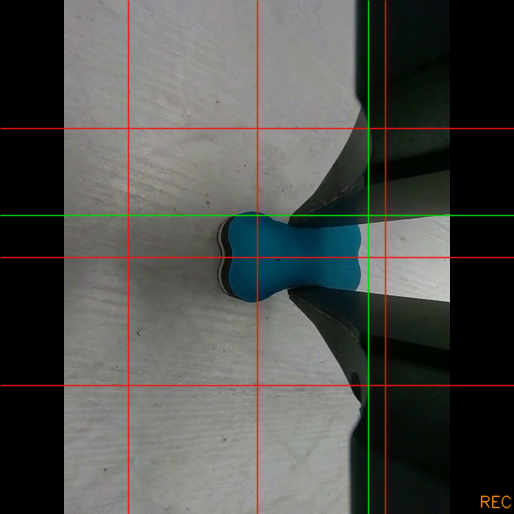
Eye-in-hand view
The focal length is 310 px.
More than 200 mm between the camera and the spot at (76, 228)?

no

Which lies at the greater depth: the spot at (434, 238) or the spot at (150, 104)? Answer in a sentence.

Depth comparison of the spot at (434, 238) and the spot at (150, 104): the farther is the spot at (434, 238).

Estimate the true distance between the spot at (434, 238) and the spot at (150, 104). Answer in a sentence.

Going straight from the spot at (434, 238) to the spot at (150, 104) covers 206 mm.

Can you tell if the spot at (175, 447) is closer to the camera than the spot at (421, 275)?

yes

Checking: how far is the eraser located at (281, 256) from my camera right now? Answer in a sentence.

Measured from the camera, the eraser located at (281, 256) is 144 mm away.

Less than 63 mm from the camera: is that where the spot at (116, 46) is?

no

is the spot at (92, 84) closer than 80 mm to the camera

no

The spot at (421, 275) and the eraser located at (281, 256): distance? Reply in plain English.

Straight-line distance, the spot at (421, 275) to the eraser located at (281, 256): 133 mm.

